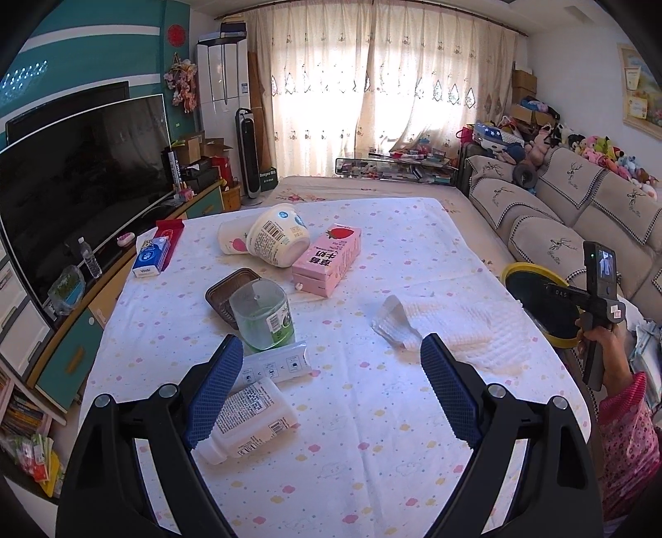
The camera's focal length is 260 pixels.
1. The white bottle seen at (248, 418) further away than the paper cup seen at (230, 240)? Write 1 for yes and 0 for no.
0
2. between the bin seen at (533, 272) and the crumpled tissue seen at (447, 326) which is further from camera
the bin
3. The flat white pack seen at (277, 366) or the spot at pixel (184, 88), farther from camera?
the spot at pixel (184, 88)
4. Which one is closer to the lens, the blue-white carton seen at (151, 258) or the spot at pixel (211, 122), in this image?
the blue-white carton seen at (151, 258)
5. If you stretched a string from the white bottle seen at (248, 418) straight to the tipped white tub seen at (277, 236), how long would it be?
22.6 centimeters
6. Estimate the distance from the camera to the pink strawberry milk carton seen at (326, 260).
31.7 centimeters
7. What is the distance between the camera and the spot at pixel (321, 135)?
256.2 centimeters
